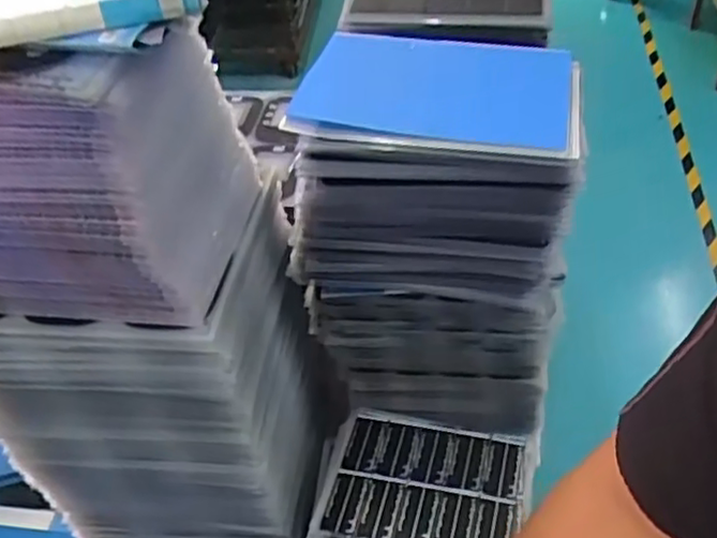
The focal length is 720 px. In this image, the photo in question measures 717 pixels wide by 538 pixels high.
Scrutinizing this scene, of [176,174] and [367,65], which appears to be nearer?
[176,174]

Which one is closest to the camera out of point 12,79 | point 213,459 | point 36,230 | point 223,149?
point 12,79

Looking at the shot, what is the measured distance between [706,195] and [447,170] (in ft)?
5.21

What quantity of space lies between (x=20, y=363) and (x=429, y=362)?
1.649ft

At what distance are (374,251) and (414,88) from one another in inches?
14.18

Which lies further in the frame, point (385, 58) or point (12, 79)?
point (385, 58)

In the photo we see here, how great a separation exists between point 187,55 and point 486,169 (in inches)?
12.66

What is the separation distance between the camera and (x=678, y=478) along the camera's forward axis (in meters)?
0.34

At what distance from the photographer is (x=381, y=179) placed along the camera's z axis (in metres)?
0.80

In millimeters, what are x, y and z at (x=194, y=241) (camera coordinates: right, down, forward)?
(-156, -25, 711)

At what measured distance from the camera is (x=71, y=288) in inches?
27.94

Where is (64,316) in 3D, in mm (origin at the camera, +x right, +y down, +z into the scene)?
(-291, 49, 743)

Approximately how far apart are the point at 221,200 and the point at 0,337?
10.16 inches

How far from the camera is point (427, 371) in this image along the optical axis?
3.379 feet

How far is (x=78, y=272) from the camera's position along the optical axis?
2.260ft

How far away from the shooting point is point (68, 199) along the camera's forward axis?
0.62 meters

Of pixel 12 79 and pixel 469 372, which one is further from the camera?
pixel 469 372

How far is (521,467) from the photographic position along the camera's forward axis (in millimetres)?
975

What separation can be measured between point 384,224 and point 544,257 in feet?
0.63

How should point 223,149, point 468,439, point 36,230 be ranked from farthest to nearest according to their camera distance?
1. point 468,439
2. point 223,149
3. point 36,230

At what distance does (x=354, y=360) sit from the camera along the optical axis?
1032mm

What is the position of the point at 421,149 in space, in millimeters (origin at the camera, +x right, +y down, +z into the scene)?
(70, -129, 786)

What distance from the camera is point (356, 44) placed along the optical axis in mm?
1003
